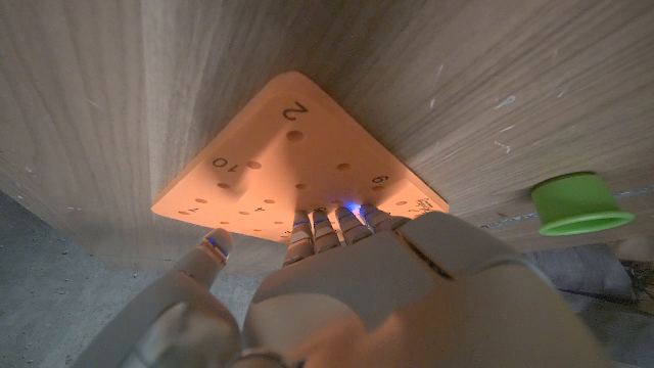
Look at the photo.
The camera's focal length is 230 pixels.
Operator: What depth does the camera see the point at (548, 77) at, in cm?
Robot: 7.6 cm
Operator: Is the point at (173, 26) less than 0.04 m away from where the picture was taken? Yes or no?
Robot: no
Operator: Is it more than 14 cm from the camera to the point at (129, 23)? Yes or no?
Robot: no
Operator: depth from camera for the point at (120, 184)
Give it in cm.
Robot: 14.6 cm
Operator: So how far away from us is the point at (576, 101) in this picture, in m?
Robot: 0.084 m
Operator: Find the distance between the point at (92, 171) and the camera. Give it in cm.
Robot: 13.3 cm
